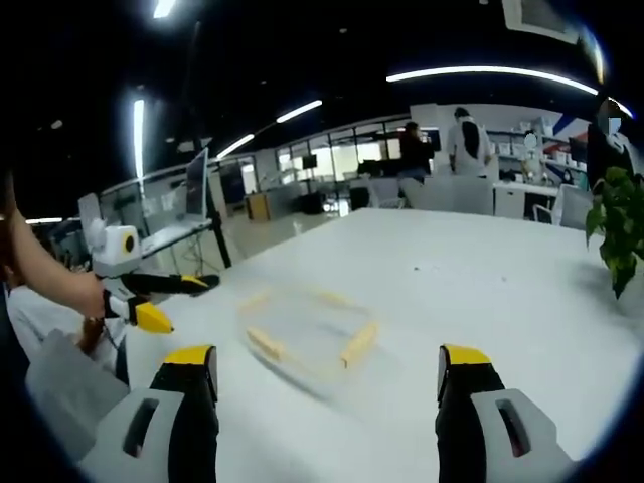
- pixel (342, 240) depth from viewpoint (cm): 72.2
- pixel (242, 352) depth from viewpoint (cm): 29.0
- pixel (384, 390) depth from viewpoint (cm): 20.3
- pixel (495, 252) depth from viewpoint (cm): 45.2
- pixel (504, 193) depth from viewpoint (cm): 186.7
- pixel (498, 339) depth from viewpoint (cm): 21.3
